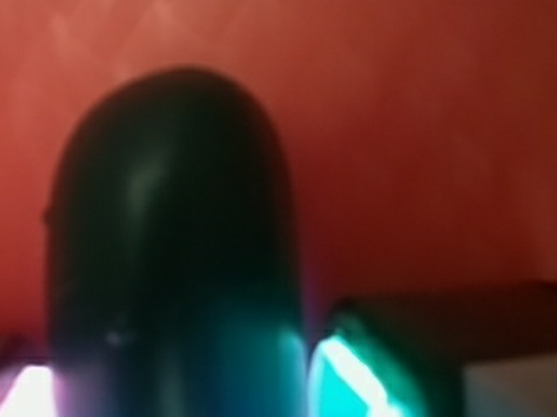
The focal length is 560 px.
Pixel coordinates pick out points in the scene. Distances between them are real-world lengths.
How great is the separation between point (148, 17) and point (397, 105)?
0.129ft

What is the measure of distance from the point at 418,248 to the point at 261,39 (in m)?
0.039

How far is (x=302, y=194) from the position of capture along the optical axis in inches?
3.34

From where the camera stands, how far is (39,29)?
7.6cm

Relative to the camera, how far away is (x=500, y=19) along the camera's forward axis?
87mm

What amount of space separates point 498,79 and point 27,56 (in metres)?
0.071

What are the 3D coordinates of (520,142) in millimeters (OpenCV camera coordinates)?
(37, -10, 90)

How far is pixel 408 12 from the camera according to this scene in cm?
8.5

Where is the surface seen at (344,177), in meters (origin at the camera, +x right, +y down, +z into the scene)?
(0.010, -0.005, 0.086)

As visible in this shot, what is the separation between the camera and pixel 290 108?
8.3cm

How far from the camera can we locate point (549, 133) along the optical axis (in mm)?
90

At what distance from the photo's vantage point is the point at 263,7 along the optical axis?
0.266ft

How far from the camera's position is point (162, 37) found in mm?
79

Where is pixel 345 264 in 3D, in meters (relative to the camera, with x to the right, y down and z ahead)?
(0.010, 0.009, 0.087)

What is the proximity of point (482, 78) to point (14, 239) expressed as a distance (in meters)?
0.075

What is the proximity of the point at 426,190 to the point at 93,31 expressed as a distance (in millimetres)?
55

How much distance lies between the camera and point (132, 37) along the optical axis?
0.078 m

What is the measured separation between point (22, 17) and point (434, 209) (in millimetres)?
68
